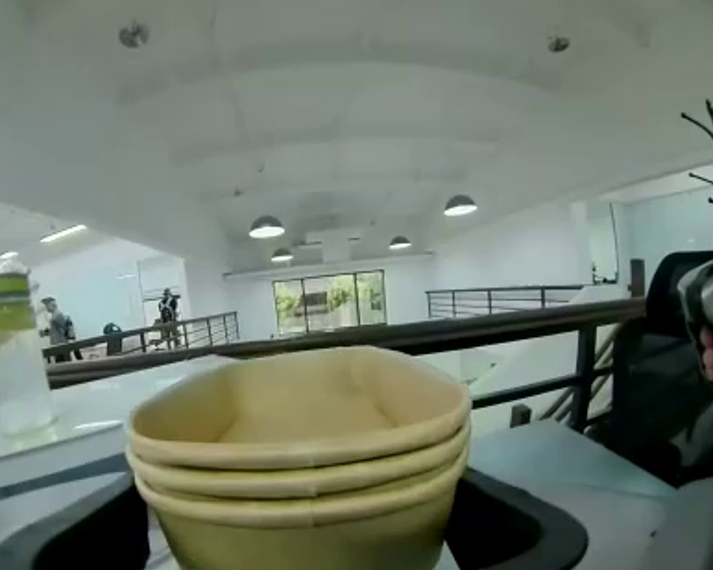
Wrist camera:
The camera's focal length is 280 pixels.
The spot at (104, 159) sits 6.9 ft from the camera.
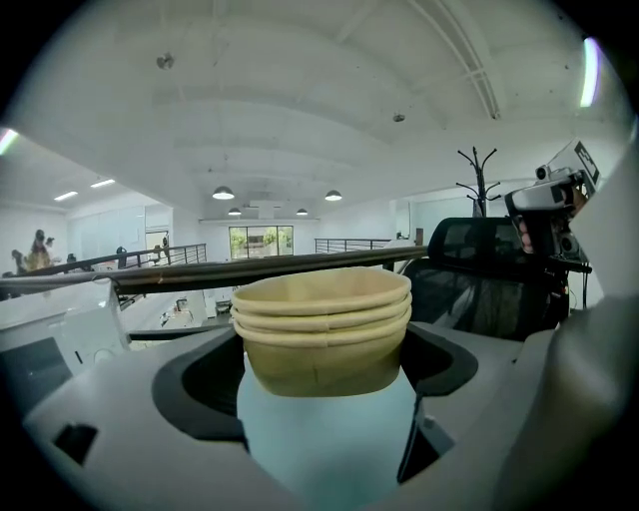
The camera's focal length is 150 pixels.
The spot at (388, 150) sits 11.7 ft from the camera.
